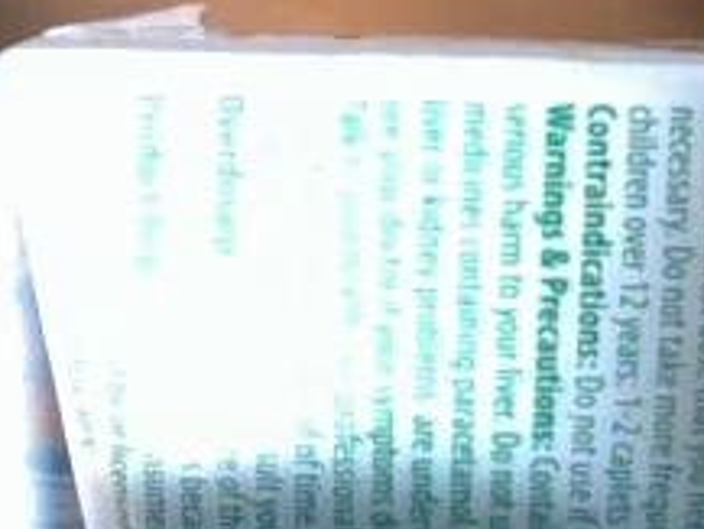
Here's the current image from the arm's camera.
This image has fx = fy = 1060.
<question>how far away is the surface at (x=543, y=309) from the camera in this shot
A rough figure will do. Use a full sentence.</question>
<answer>The surface at (x=543, y=309) sits 65 millimeters from the camera.</answer>
<question>From this vantage point, how far off is the surface at (x=147, y=92)? A rough figure will do. Use a full sentence.</question>
<answer>Looking through the camera, the surface at (x=147, y=92) is about 65 millimeters away.</answer>
<question>Report the point-to-point distance between the surface at (x=147, y=92) and the surface at (x=1, y=245). A rough figure will do. Use a full sentence.</question>
<answer>The real-world distance between the surface at (x=147, y=92) and the surface at (x=1, y=245) is approximately 199 millimeters.</answer>
<question>What distance separates the surface at (x=579, y=147) from the camera? A rough figure will do. Use a full sentence.</question>
<answer>The range from the camera to the surface at (x=579, y=147) is 63 millimeters.</answer>
<question>In this picture, how far from the camera is the surface at (x=14, y=24)? A rough figure will do. Use a full sentence.</question>
<answer>From the lens, the surface at (x=14, y=24) is about 283 millimeters away.</answer>
<question>In this picture, how far from the camera is the surface at (x=1, y=245)? A rough figure will do. Use a full sentence.</question>
<answer>The range from the camera to the surface at (x=1, y=245) is 251 millimeters.</answer>
<question>Compute the depth of the surface at (x=228, y=147) in camera coordinates. A rough figure will do. Use a full sentence.</question>
<answer>The distance from the camera to the surface at (x=228, y=147) is 65 millimeters.</answer>
<question>distance camera the surface at (x=459, y=196)
A rough figure will do. Use a full sentence.</question>
<answer>The picture puts the surface at (x=459, y=196) at a depth of 64 millimeters.</answer>
